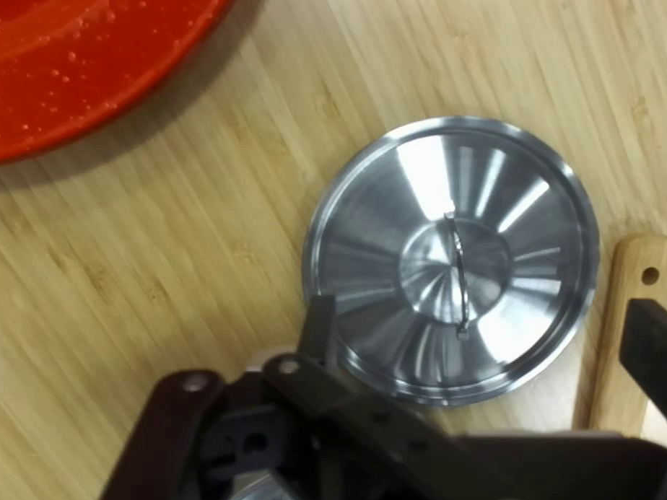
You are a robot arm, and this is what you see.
Work out how far point (347, 353) is from the camera's viewpoint. I need it in centimeters. Roughly is fine.
22 cm
As seen in the photo, which lies farther from the camera: point (343, 462) or point (446, 243)?
Point (446, 243)
i need the depth for point (625, 63)
I need it in centimeters. Roughly is fine.
20 cm
How far is point (214, 275) from point (343, 462), in centimeters? Roughly is fine.
14 cm
Camera-to-point (4, 242) range, in centimeters? Roughly is fine.
22 cm
